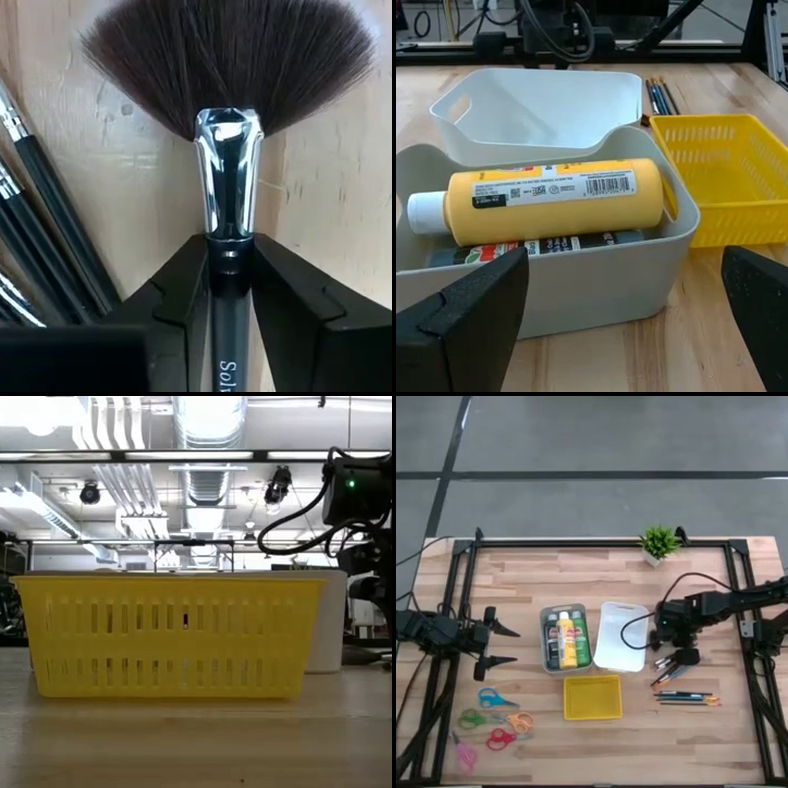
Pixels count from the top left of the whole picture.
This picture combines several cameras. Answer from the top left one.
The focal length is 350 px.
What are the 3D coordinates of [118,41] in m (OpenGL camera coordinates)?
(-0.021, 0.042, -0.096)

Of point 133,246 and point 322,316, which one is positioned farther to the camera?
point 133,246

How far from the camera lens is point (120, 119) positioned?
4.01 inches

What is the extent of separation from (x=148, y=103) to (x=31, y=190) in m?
0.043

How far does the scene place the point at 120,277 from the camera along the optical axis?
4.39 inches

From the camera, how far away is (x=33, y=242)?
105 millimetres

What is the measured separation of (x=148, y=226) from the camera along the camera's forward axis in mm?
108

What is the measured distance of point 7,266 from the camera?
111 mm

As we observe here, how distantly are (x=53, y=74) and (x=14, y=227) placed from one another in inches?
1.77

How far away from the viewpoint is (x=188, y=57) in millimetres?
94

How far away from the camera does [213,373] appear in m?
0.108

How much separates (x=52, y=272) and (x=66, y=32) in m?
0.069

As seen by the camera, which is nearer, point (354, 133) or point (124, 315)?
point (124, 315)

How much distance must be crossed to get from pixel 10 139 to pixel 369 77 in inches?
4.12

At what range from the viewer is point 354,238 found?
110 millimetres

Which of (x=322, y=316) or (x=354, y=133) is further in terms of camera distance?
(x=354, y=133)

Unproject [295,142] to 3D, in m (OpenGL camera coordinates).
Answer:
(0.029, 0.016, -0.104)

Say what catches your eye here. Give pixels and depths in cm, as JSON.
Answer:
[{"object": "fan brush", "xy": [226, 66], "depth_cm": 9.4}]
